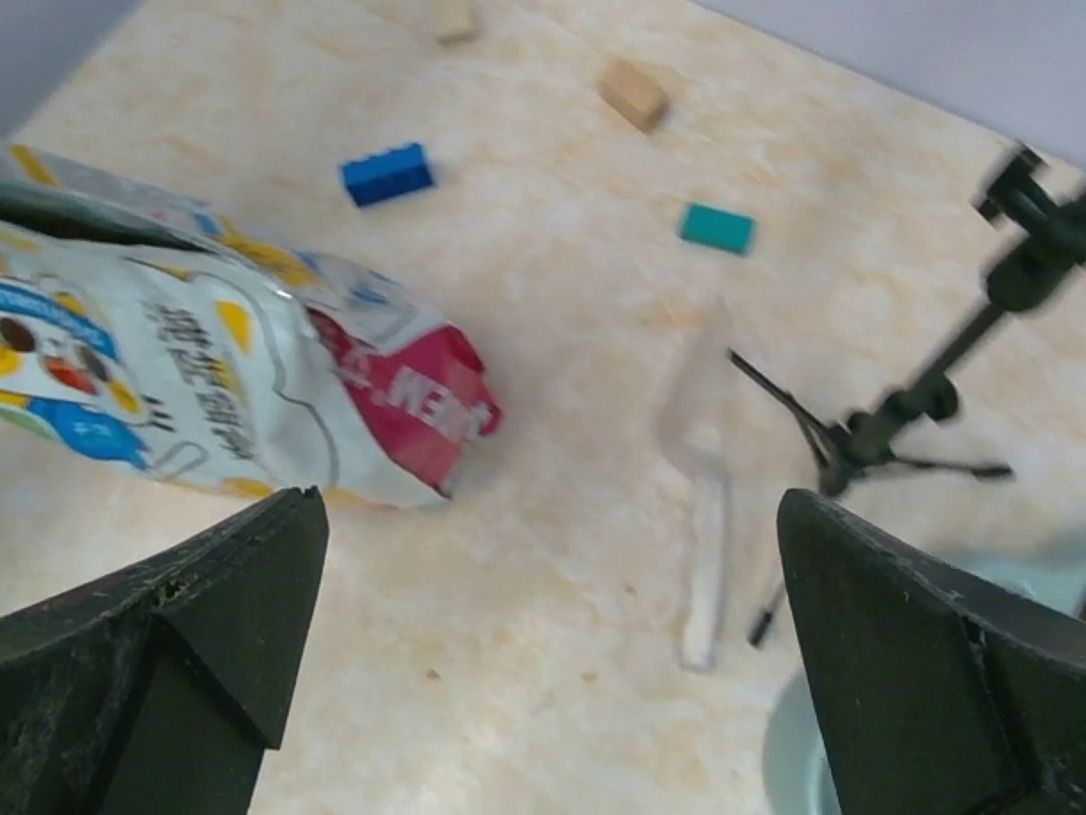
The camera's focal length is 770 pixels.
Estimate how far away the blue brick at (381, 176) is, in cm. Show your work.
Physical size ≈ 6.2 cm
Endpoints: (346, 187), (426, 163)
Size in pixels = √((426 - 346)² + (187 - 163)²) = 84 px
Depth = focal length × physical size / size in pixels = 770 × 6.2 / 84 = 56.8 cm
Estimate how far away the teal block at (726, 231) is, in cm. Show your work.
Physical size ≈ 4.9 cm
Endpoints: (684, 219), (751, 238)
Size in pixels = √((751 - 684)² + (238 - 219)²) = 70 px
Depth = focal length × physical size / size in pixels = 770 × 4.9 / 70 = 53.9 cm
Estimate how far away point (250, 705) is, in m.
0.114
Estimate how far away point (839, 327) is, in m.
0.527
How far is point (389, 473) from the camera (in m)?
0.385
